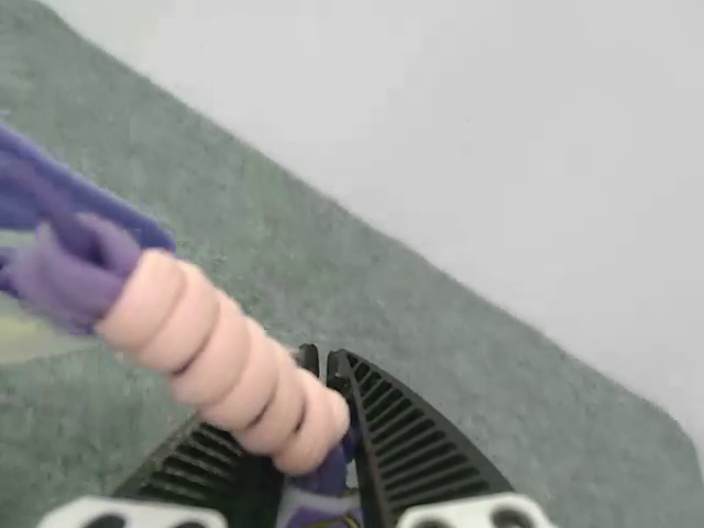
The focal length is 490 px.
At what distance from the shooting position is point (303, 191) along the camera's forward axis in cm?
50.5

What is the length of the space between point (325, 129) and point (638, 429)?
46.6 cm

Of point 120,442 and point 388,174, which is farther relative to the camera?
point 388,174

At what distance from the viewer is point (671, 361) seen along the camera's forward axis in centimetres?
56.6

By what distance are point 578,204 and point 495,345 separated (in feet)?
0.531

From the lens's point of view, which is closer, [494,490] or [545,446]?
[494,490]

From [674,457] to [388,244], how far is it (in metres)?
0.395

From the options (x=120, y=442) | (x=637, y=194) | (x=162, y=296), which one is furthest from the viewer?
(x=637, y=194)

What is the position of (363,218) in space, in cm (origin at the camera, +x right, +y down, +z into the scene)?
(0.1, -5.0, 53.2)

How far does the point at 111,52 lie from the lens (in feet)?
1.575

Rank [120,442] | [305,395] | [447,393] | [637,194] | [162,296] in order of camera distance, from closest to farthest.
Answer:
[162,296], [305,395], [120,442], [447,393], [637,194]

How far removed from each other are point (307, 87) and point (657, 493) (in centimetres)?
51.6

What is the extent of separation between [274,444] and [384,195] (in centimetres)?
44.0

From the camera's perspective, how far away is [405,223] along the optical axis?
527mm

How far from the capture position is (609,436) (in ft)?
1.658

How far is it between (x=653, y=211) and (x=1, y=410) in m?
0.527

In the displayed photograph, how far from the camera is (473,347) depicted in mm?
482

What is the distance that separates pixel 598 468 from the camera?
459 millimetres

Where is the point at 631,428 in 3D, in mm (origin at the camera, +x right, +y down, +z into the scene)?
(293, 178, 541)

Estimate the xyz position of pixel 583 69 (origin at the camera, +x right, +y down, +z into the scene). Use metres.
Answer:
(0.188, -0.166, 0.423)

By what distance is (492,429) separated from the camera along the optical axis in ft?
1.357

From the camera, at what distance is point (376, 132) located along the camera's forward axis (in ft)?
1.572
